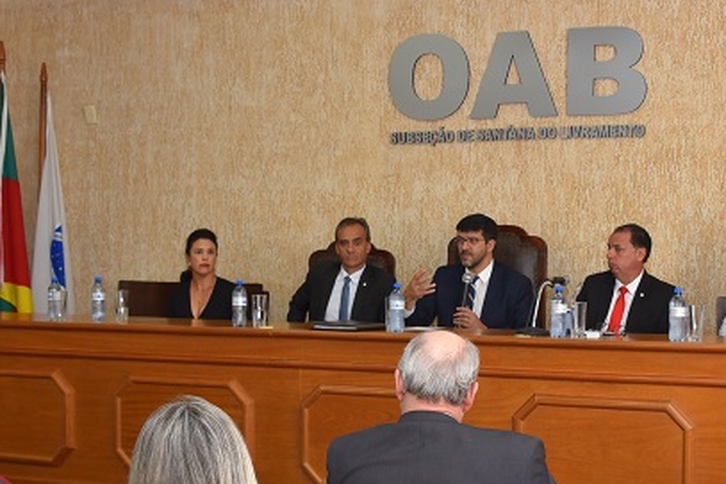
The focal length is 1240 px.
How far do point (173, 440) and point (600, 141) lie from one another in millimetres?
5547

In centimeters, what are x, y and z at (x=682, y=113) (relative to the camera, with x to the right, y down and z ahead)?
(177, -71, 683)

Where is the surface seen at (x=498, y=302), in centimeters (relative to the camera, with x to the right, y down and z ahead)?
(70, 31, 633)

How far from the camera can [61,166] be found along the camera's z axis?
8634 millimetres

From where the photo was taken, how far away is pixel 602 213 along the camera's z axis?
277 inches

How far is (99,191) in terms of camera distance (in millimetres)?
8520

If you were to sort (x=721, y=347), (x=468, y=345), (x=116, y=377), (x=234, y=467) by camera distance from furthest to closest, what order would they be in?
(x=116, y=377)
(x=721, y=347)
(x=468, y=345)
(x=234, y=467)

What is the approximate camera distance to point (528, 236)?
22.4 feet

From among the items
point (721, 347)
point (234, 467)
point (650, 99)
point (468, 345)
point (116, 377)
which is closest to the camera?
point (234, 467)

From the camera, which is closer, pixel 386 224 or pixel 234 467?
pixel 234 467

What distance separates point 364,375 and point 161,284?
2.29 meters

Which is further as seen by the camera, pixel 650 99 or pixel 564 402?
pixel 650 99

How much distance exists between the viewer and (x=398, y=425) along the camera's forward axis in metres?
2.79

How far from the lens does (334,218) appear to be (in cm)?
778

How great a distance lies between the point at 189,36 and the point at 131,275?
5.36ft

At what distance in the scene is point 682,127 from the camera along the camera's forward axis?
269 inches

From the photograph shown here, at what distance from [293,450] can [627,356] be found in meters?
1.56

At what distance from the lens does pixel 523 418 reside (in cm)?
492

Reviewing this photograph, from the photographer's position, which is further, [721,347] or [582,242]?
[582,242]

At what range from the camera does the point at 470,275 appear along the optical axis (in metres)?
6.43

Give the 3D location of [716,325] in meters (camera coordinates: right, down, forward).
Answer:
(1.94, 0.46, 6.69)

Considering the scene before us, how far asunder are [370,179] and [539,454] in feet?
16.5

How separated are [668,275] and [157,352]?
115 inches
